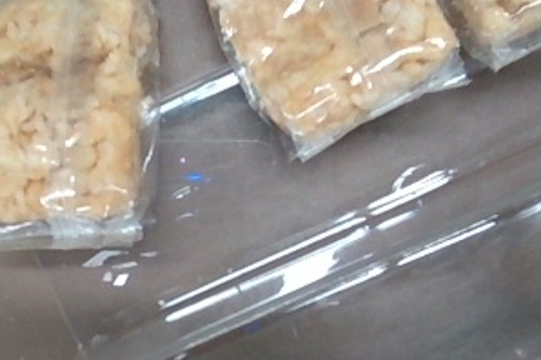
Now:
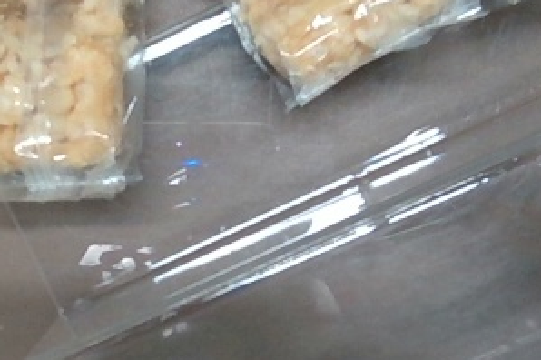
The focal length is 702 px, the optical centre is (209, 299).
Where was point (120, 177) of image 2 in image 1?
[137, 226]
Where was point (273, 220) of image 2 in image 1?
[276, 264]
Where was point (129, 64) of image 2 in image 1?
[146, 122]
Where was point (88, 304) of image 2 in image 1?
[105, 341]
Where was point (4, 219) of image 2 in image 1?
[28, 260]
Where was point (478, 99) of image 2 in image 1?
[466, 150]
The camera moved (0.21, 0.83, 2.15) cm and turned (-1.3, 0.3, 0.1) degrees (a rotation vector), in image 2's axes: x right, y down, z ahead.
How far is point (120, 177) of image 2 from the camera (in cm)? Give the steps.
Same point in image 1: (137, 226)
Lens distortion: small
Without the rotation = (137, 226) rotated by (1.3, -0.3, -0.1) degrees = (133, 210)
Parallax in y = 210 - 177 = 33 px
Pixels from centre = 210 - 299 = -89 px
Depth = (focal length * move down - pixels from centre * move ahead) / parallax = (702 * 0.83 - (-89) * 2.15) / 33 = (582.66 - (-191.35)) / 33 = 774.01 / 33 = 23.5 cm
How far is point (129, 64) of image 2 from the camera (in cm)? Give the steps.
Same point in image 1: (146, 122)
Lens distortion: small
Without the rotation = (146, 122) rotated by (1.3, -0.3, -0.1) degrees = (142, 105)
Parallax in y = 105 - 64 = 41 px
Pixels from centre = 105 - 299 = -194 px
Depth = (focal length * move down - pixels from centre * move ahead) / parallax = (702 * 0.83 - (-194) * 2.15) / 41 = (582.66 - (-417.1)) / 41 = 999.76 / 41 = 24.4 cm
